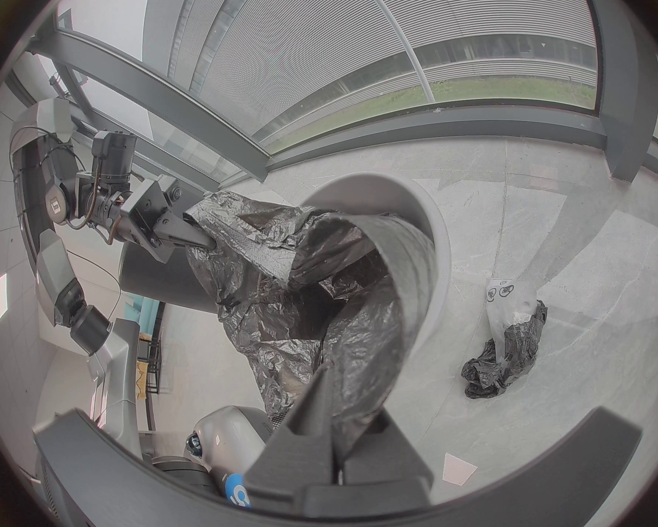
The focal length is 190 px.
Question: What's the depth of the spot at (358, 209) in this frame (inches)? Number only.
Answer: 9.8

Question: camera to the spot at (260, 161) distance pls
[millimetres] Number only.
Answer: 975

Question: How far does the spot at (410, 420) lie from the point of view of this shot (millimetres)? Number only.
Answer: 268

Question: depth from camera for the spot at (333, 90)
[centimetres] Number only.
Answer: 48.1

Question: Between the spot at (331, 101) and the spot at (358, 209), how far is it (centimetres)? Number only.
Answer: 56.1

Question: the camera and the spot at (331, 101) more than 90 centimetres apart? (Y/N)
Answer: N

